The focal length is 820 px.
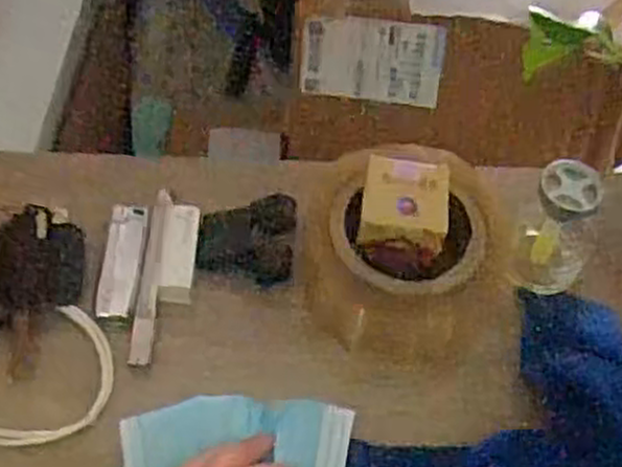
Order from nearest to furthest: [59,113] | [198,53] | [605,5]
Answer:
[605,5] < [59,113] < [198,53]

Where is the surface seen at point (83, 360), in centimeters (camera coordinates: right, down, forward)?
(-13.0, 7.3, 47.4)

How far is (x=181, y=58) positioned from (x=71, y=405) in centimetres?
76.3

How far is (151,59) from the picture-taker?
1126 millimetres

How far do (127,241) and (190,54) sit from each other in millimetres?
691

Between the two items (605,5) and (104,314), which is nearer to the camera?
(104,314)

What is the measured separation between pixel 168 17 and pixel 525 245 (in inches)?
29.43

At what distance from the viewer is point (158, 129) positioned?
3.774 feet

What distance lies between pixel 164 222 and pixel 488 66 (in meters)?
0.369

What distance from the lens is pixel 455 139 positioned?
0.780 metres

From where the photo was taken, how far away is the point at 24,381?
472 millimetres

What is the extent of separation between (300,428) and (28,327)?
0.559ft

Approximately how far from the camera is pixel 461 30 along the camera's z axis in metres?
0.736

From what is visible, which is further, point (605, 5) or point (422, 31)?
point (422, 31)

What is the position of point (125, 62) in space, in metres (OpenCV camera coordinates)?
(-0.246, -0.228, 1.104)

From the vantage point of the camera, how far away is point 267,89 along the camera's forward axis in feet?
3.953

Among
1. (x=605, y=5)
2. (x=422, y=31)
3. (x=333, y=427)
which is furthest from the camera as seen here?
(x=422, y=31)

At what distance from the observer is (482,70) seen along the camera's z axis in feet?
2.446

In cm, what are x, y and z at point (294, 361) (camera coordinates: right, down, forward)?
(-1.0, 7.6, 49.1)

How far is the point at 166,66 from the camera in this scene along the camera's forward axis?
113.8cm

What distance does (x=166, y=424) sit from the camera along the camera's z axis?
43.6 centimetres

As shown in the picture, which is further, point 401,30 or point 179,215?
point 401,30

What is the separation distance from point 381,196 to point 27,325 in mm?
218
